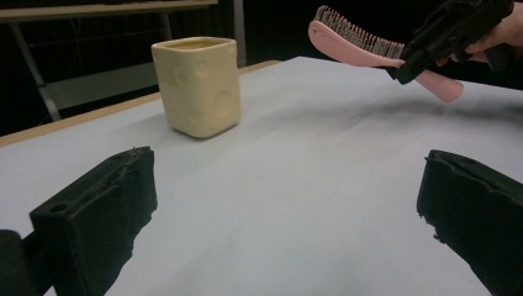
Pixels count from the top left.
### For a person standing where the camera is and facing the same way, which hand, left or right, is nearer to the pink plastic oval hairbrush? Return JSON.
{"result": "right"}

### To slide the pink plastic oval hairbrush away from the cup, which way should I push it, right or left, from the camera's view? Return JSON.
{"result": "right"}

